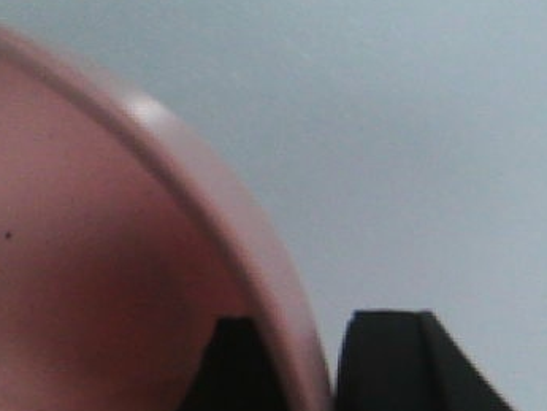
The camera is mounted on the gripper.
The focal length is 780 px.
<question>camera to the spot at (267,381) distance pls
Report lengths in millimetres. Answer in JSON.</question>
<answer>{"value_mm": 99}</answer>
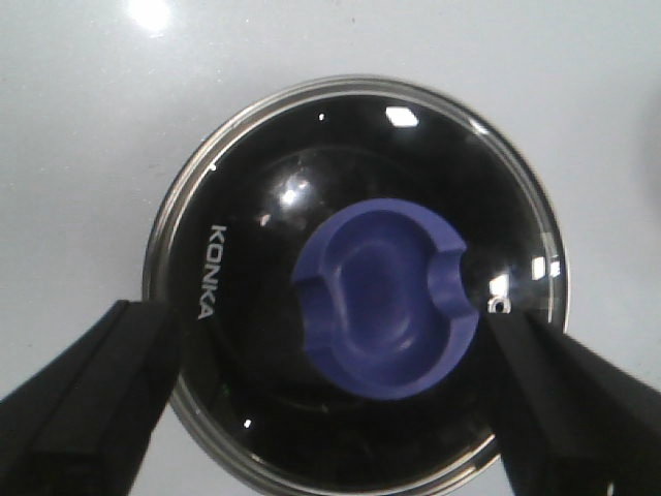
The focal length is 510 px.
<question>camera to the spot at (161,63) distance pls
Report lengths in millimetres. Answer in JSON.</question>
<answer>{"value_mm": 291}</answer>
